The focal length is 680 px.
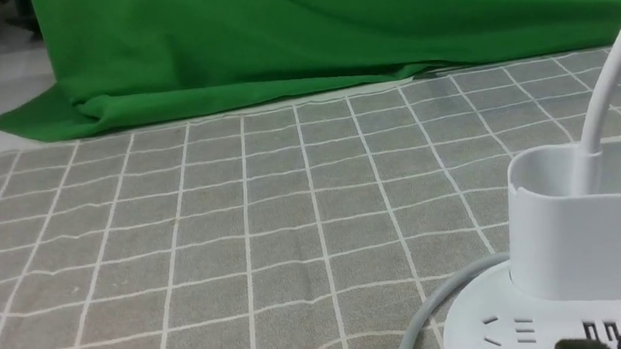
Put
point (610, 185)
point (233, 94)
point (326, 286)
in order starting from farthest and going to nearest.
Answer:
point (233, 94), point (326, 286), point (610, 185)

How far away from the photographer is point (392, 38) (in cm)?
62.5

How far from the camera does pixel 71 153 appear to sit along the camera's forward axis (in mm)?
591

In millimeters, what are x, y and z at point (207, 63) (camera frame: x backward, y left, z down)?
(-639, 94, -101)

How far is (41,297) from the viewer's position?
41.7cm

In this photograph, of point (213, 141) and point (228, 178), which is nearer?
point (228, 178)

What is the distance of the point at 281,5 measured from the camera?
0.618 metres

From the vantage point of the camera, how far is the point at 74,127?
2.062ft

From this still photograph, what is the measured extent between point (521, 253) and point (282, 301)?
5.40 inches

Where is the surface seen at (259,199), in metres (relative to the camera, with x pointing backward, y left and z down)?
(-0.480, 0.035, 0.018)

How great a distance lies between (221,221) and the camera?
46.1 centimetres

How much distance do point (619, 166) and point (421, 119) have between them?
0.256 meters

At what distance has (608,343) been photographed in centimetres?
27.2

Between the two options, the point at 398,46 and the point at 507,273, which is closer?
the point at 507,273

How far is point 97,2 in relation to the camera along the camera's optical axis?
0.616m

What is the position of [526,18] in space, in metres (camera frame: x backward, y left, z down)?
(-0.611, -0.193, -0.140)

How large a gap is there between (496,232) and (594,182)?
4.27 inches

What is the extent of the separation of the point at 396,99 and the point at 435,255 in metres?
0.229

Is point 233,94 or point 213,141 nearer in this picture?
point 213,141

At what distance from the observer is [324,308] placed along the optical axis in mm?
364

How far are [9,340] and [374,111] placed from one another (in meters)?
0.326

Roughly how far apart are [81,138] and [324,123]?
0.218 metres

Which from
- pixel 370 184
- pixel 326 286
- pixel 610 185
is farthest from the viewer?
pixel 370 184
